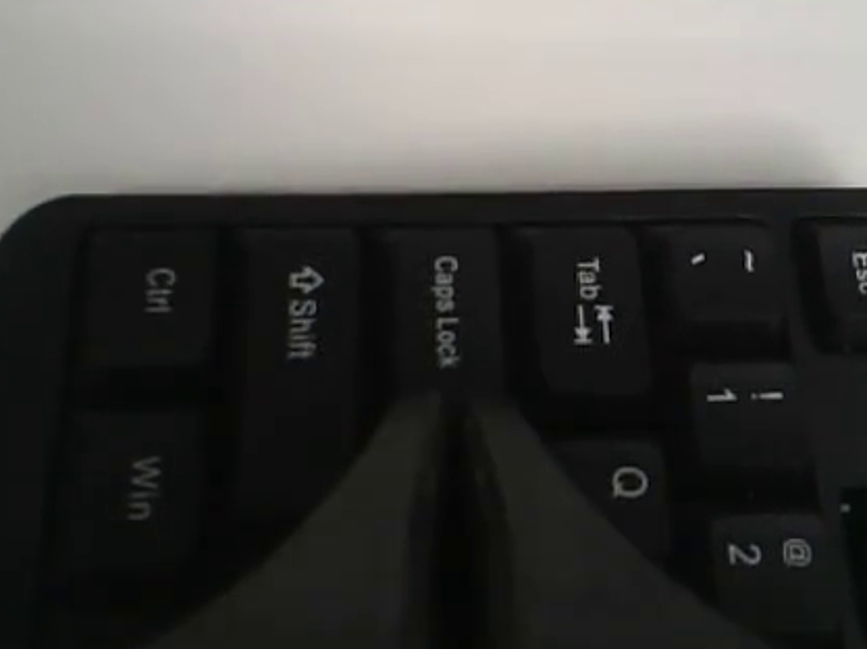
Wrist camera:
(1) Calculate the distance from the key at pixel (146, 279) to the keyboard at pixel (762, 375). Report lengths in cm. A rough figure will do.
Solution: 8 centimetres.
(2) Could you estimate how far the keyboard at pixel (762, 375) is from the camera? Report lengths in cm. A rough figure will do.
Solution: 13 centimetres.
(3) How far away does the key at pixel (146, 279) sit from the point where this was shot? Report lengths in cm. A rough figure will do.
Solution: 13 centimetres.
